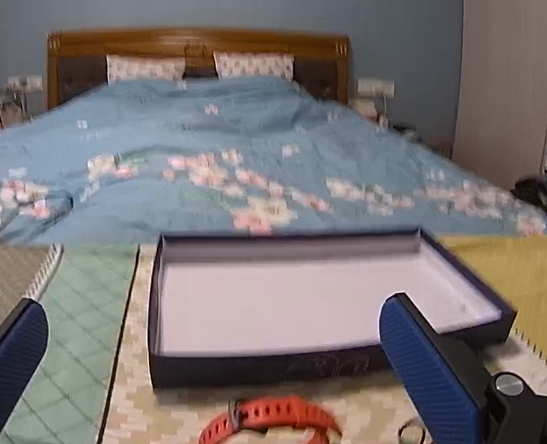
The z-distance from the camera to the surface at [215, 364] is 25.6 centimeters.
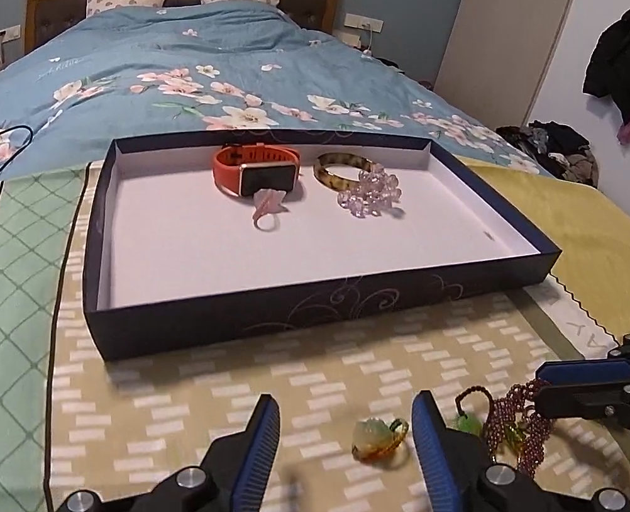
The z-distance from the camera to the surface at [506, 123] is 197.8 centimeters.
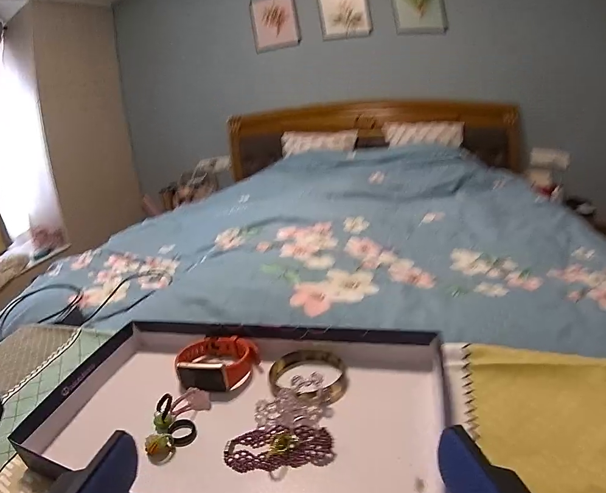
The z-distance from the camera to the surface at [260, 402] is 25.9 centimeters.
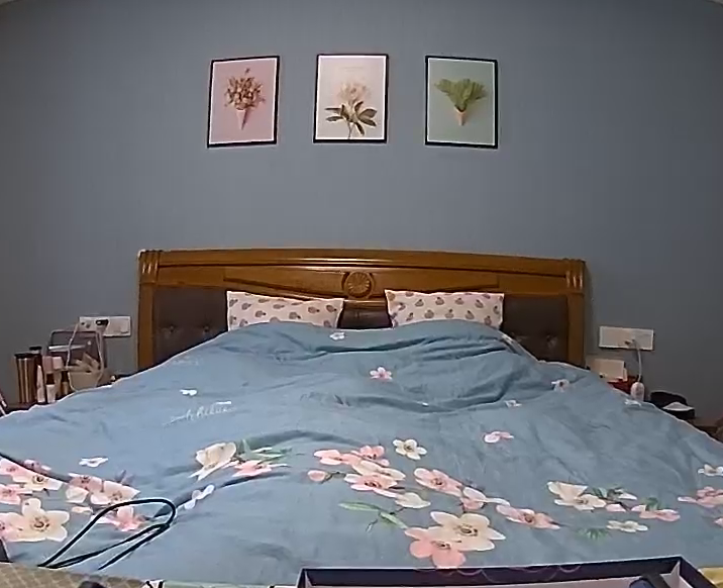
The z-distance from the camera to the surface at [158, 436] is 113.8 centimeters.
